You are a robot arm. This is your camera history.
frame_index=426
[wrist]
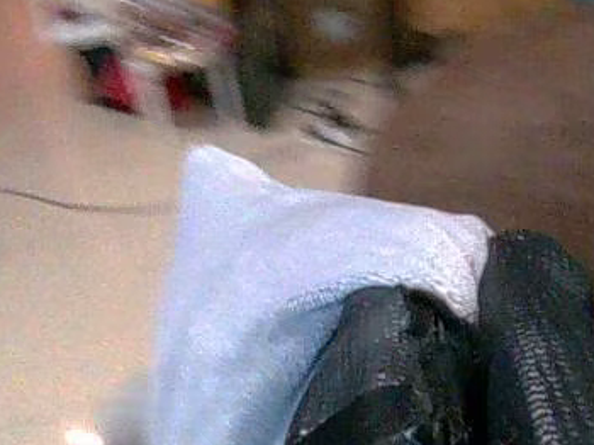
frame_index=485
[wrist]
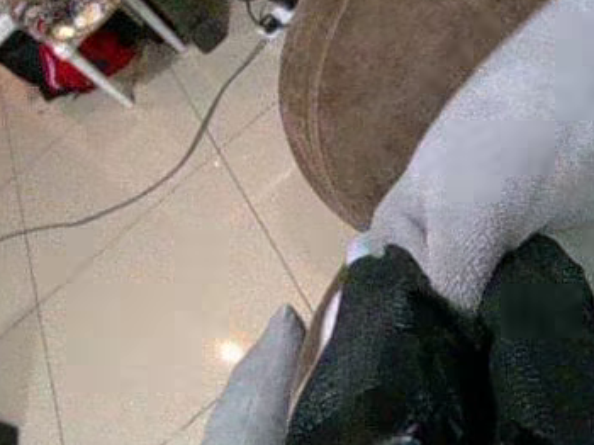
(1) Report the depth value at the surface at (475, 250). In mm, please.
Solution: About 76 mm
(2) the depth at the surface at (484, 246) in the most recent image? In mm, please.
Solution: About 76 mm
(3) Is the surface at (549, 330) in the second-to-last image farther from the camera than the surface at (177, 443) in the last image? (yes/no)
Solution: No
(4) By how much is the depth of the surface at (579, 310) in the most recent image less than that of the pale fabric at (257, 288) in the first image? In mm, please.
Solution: 29 mm
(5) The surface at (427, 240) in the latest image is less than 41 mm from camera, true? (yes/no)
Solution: No
